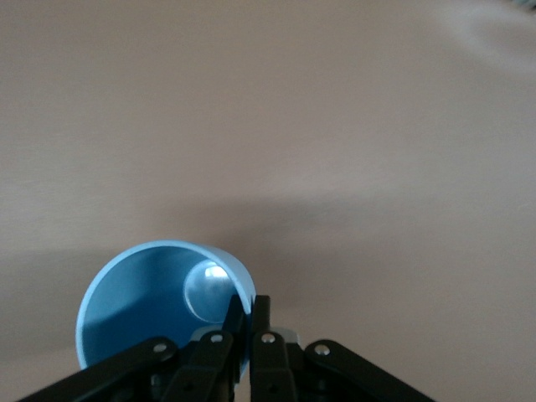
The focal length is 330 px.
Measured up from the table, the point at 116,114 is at 0 centimetres.
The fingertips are 14 centimetres off the table.
